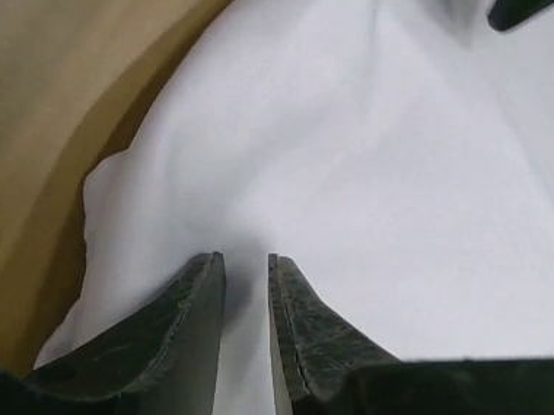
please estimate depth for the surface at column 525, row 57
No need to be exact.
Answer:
Depth: 26 cm.
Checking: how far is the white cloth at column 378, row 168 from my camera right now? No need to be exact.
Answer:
I'd estimate 20 cm.
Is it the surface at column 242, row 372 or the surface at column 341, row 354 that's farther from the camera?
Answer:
The surface at column 242, row 372 is more distant.
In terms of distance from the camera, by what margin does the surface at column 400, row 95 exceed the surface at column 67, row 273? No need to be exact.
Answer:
About 6 cm.
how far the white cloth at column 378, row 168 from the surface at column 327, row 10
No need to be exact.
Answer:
Best guess: 6 cm.
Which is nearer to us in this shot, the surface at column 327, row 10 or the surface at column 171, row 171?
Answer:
It's the surface at column 171, row 171.
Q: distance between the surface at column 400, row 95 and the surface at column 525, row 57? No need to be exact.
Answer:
Close to 10 cm.
